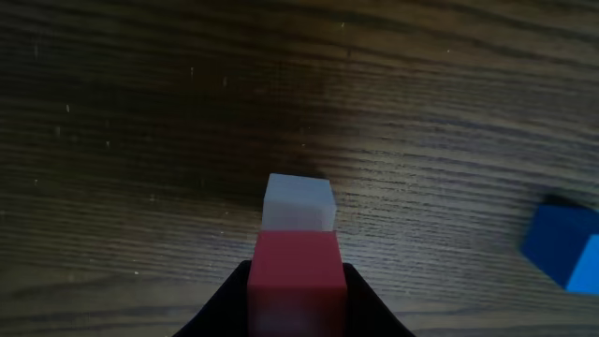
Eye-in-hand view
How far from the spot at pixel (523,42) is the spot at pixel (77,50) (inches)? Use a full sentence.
The spot at pixel (77,50) and the spot at pixel (523,42) are 6.7 inches apart.
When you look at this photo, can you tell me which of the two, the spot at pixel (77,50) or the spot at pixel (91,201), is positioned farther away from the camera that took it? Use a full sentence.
For the spot at pixel (77,50) versus the spot at pixel (91,201), the deeper object is the spot at pixel (91,201).
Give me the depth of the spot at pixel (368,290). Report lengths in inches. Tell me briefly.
The depth of the spot at pixel (368,290) is 3.0 inches.
